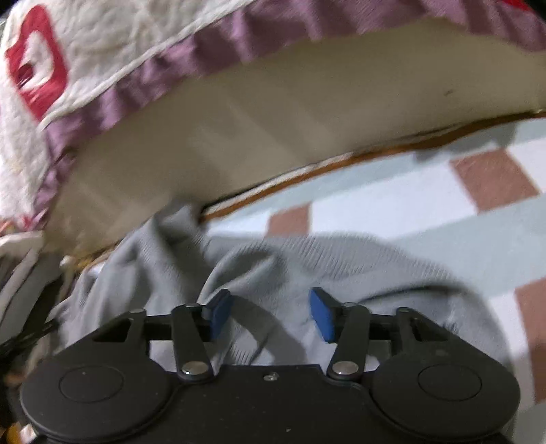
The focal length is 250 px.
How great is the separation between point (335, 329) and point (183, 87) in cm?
24.0

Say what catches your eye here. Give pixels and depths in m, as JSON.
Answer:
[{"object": "purple frill", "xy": [204, 51], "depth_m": 0.163}]

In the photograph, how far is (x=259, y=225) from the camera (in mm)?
244

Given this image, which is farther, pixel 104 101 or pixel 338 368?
pixel 104 101

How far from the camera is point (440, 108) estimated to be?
182mm

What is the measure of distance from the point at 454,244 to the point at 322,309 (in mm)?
103

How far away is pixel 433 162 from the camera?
7.15 inches

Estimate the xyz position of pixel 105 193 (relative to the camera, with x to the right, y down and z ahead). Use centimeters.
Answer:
(-25.9, -6.5, 33.5)

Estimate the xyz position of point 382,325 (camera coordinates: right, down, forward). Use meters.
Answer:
(0.041, 0.033, 0.082)

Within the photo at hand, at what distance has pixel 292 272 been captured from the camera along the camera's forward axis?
155 mm

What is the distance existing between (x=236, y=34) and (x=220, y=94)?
72mm

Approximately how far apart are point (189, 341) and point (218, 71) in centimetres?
21.2

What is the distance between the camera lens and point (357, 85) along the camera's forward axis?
7.40 inches

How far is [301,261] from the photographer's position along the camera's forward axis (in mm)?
156

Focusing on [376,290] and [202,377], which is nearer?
[202,377]

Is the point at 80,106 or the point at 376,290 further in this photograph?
the point at 80,106

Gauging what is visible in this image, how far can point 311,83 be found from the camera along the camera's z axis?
0.19 metres

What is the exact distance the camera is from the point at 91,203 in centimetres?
35.4
